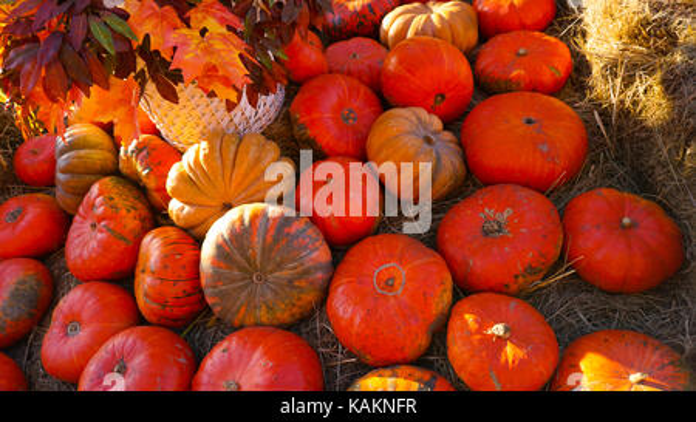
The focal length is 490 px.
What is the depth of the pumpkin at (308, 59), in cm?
302.9
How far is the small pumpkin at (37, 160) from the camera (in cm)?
325.0
